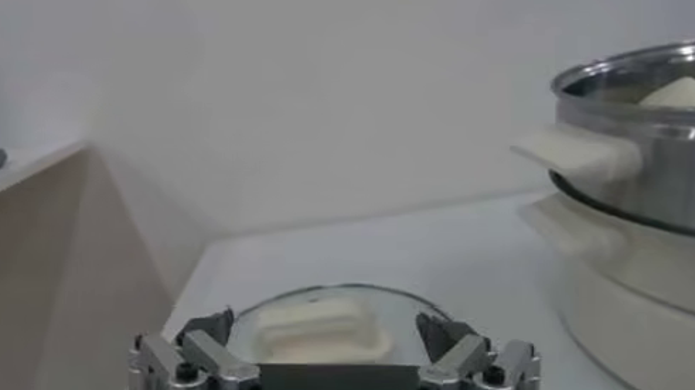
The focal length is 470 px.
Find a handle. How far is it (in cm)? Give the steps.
Position in the image: (585, 154)
Opposite edges: (522, 139), (640, 169)
Size in pixels = √((640 − 522)² + (169 − 139)²) = 122 px
Physical size ≈ 7.9 cm
Depth = focal length × physical size / size in pixels = 470 × 7.9 / 122 = 30.4 cm
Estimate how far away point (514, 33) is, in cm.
63.2
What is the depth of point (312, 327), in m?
0.41
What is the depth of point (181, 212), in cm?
77.8
